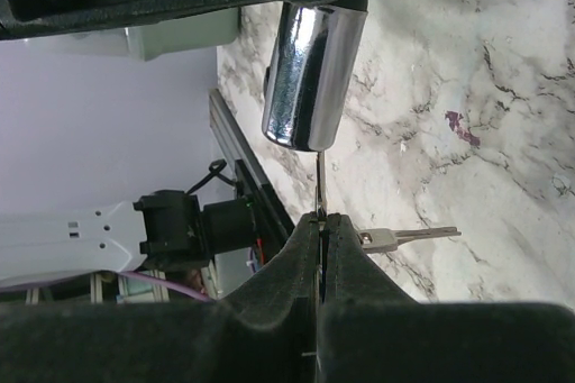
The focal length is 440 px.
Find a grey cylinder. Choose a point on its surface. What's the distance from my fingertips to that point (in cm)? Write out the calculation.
Where the fingertips would meet: at (330, 223), depth ≈ 14.9 cm
Grey cylinder: at (318, 36), depth ≈ 10.8 cm
Ahead = object depth - fingertip depth = 10.8 - 14.9 = -4.1 cm
Right of the fingertips ≈ -0.2 cm
Down from the fingertips ≈ -5.1 cm
Total distance = sqrt(ahead^2 + right^2 + down^2) = sqrt((-4.1)^2 + (-0.2)^2 + (-5.1)^2) = 6.5 cm
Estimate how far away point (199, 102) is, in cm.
75.8
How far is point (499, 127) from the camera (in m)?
0.180
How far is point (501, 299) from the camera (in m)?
0.194
